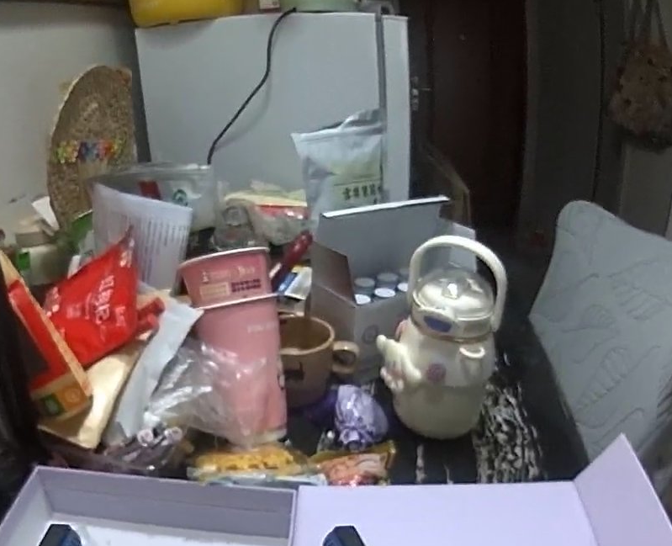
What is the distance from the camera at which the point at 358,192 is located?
663 mm

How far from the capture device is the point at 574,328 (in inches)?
27.48

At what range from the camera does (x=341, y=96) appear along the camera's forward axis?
3.067 feet

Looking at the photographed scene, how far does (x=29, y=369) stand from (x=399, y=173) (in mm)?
727

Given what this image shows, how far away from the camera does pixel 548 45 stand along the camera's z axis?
10.274 ft

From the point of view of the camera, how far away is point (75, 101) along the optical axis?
550 millimetres

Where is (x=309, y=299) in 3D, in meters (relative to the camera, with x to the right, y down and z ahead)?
(-0.030, 0.031, 0.601)

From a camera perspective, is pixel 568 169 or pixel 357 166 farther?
pixel 568 169

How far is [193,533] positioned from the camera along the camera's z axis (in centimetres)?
36.8

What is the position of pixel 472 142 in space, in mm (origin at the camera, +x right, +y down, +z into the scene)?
(1043, -997, 3728)

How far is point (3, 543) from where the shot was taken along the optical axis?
0.940 ft

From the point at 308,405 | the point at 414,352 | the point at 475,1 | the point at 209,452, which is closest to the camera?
the point at 209,452

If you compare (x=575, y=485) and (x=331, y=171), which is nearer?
(x=575, y=485)

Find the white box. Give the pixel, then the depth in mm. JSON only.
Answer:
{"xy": [163, 493], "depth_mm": 358}

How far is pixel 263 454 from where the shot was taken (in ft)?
1.311

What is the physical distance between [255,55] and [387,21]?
251 mm

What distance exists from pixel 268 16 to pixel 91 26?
344mm

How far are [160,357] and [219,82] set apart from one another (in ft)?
2.222
